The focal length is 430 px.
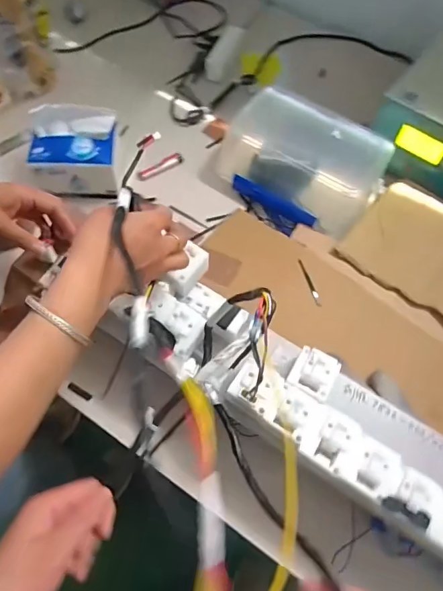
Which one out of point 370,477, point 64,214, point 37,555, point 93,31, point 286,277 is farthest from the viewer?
point 93,31

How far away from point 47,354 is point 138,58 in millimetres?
728

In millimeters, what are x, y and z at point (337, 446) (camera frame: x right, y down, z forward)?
(115, 149, 428)

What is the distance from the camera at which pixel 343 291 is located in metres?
0.61

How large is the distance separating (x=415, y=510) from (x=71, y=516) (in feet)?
1.00

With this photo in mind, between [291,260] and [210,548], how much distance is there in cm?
47.3

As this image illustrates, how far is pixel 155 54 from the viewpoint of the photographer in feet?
2.80

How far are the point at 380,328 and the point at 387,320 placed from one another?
0.055 ft

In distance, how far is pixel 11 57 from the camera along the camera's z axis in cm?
72.7

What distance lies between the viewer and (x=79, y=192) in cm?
66.7

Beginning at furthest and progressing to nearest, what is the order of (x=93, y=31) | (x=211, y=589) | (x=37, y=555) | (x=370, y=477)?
(x=93, y=31) > (x=370, y=477) > (x=37, y=555) > (x=211, y=589)

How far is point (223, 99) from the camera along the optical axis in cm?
80.3

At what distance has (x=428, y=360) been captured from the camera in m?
0.58

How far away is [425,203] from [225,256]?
0.32 meters

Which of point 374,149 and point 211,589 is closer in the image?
point 211,589

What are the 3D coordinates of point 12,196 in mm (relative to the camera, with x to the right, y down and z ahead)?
(-231, -109, 477)

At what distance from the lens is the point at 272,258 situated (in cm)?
64.2

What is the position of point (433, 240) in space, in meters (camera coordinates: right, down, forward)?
(0.320, -0.083, 0.651)

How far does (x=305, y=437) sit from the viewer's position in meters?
0.43

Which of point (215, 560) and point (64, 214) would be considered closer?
point (215, 560)

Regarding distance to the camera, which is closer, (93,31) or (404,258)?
(404,258)

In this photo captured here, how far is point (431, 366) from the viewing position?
58.2 centimetres

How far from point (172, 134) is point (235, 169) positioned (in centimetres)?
14.3
